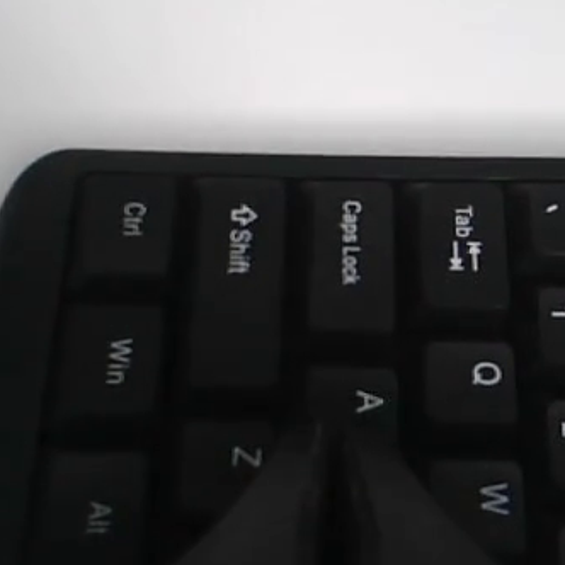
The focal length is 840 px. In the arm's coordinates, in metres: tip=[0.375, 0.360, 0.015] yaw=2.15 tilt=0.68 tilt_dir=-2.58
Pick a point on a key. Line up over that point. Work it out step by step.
Key: at (370, 400)
Going straight down, the gripper lands at: (324, 529)
Offset right in the image ≈ 0.006 m
Offset up in the image ≈ 0.019 m
Image right, in the arm's axes = (cos(yaw), sin(yaw)) = (cos(2.15), sin(2.15)) = (-0.547, 0.837)
Image up, in the arm's axes = (-sin(yaw), cos(yaw)) = (-0.837, -0.547)
Move = offset right × image right + offset up × image up = 0.006 × (-0.547, 0.837) + 0.019 × (-0.837, -0.547) = (-0.019, -0.005) m
Goal = tip + move = (0.375, 0.360) + (-0.019, -0.005) = (0.356, 0.355) m
Length of the move = √((-0.019)² + (-0.005)²) = 0.01965 m
Lined up before the move (within 0.02 m)? 0.01965 < 0.02, so yes
